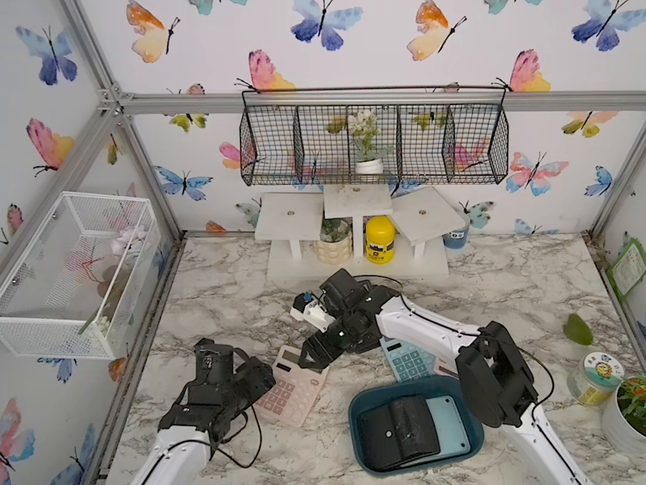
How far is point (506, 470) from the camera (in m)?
0.843
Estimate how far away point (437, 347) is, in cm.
65.2
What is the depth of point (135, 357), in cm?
104.8
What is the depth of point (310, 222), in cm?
104.0
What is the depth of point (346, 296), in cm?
81.4
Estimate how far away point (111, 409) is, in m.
0.966
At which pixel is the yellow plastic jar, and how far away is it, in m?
(380, 232), 1.072 m
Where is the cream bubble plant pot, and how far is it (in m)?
(334, 245), 1.100 m
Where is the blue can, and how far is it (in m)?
(456, 239), 1.168 m
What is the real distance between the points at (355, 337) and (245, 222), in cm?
55.4
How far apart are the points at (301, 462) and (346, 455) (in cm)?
8.6
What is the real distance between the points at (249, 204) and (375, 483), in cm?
76.6
